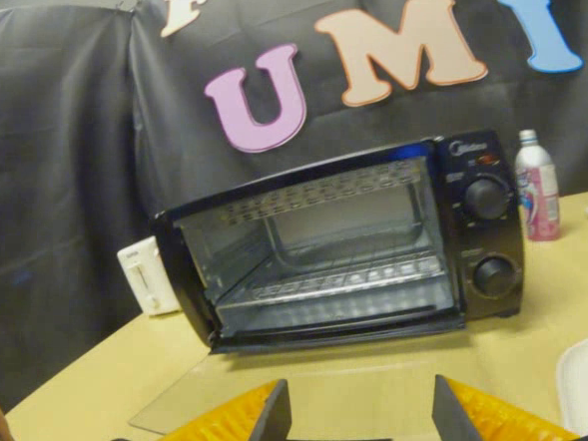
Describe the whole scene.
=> A black toaster oven sits on a yellowish table in front of dark fabric with colourful letters on it. A pink and white bottle stands to the right, and a small white object is on the left. Orange and black gripper fingers show at the bottom edge.
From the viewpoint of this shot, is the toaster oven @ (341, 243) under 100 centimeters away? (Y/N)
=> Y.
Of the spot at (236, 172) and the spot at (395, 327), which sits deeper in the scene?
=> The spot at (236, 172) is farther.
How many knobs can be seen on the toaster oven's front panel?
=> Two knobs
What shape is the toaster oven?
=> It is a rectangular box.
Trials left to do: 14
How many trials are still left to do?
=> There are 14 trials left to do.
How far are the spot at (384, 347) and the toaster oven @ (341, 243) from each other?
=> Approximately 23 centimeters.
